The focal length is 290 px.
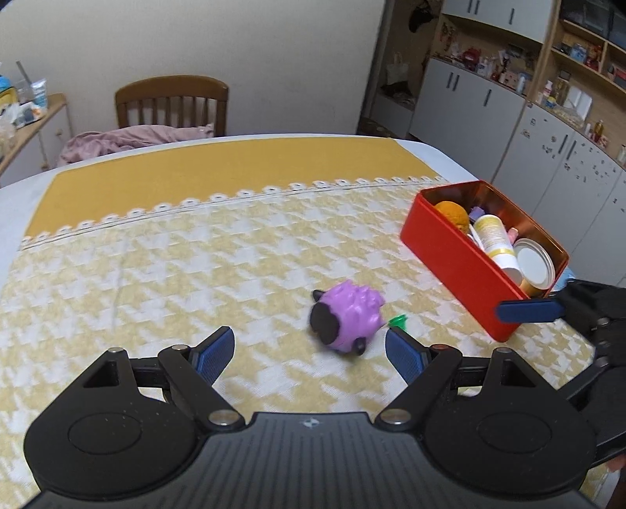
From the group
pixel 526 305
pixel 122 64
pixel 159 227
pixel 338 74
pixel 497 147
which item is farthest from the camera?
pixel 497 147

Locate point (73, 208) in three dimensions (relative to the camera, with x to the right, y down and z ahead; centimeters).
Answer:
(-31.9, -7.1, 29.5)

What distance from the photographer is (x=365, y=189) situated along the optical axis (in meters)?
0.412

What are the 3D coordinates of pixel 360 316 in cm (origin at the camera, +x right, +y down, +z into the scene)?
(3.5, 3.9, 20.3)

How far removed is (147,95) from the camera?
0.797m

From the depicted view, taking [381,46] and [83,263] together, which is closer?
[83,263]

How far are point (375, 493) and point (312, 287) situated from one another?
0.771ft

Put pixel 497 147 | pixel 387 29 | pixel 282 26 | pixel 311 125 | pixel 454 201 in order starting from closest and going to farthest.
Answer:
pixel 454 201 < pixel 282 26 < pixel 311 125 < pixel 497 147 < pixel 387 29

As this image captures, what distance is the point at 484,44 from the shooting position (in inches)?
65.50

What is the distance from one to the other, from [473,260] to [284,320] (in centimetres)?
18.9

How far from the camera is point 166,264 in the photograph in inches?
10.30

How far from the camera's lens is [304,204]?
36.1 cm

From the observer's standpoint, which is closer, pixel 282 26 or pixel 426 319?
pixel 426 319

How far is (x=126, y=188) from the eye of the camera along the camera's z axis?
1.107 feet

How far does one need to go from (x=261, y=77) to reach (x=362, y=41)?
0.491m

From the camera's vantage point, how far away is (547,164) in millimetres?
1379

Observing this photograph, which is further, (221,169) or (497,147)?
(497,147)

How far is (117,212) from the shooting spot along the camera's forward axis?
0.301m

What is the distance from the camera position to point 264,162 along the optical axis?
423 mm

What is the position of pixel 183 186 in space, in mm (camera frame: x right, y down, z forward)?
(-168, -99, 354)

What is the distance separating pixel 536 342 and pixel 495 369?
0.917 feet

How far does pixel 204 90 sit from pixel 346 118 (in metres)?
0.727

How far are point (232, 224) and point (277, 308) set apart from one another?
0.120m
